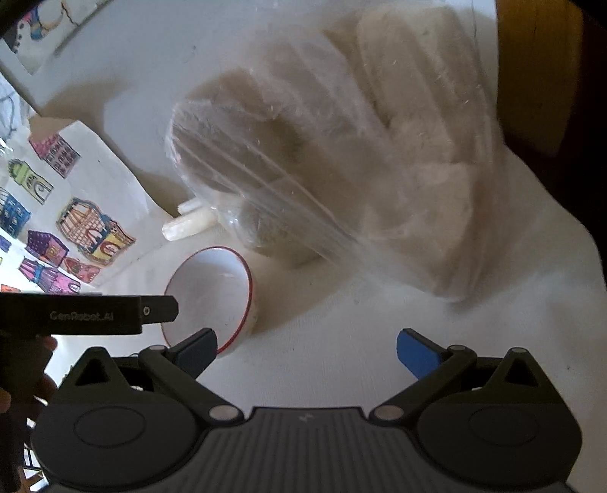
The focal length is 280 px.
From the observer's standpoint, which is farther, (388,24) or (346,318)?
(346,318)

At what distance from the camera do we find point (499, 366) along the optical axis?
0.221ft

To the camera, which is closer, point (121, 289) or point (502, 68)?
point (502, 68)

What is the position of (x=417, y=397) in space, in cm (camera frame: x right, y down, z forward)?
(2.7, 3.4, 6.1)

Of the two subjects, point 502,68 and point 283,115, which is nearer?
point 283,115

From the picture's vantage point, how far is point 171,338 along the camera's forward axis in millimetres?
197

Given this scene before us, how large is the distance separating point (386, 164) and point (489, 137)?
55mm

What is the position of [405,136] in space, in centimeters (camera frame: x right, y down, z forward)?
(4.0, -5.0, 10.2)

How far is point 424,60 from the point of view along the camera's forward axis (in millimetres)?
96

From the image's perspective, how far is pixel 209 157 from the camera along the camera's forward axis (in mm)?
140

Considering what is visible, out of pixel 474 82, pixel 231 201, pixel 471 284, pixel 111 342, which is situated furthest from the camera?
pixel 111 342

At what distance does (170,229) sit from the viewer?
0.27m

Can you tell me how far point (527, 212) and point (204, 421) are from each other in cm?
22.7

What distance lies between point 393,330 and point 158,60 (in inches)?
10.37

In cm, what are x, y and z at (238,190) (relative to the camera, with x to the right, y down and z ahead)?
(-4.1, -4.2, 16.3)

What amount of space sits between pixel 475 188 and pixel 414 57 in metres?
0.07

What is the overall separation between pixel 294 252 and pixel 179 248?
0.15 m

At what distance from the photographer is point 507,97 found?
0.17 meters

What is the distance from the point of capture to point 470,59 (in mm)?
94

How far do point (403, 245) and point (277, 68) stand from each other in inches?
3.75

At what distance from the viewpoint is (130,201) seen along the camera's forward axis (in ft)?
0.81

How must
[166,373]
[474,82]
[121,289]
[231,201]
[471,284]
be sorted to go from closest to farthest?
[166,373], [474,82], [471,284], [231,201], [121,289]

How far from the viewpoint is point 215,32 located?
0.499 ft
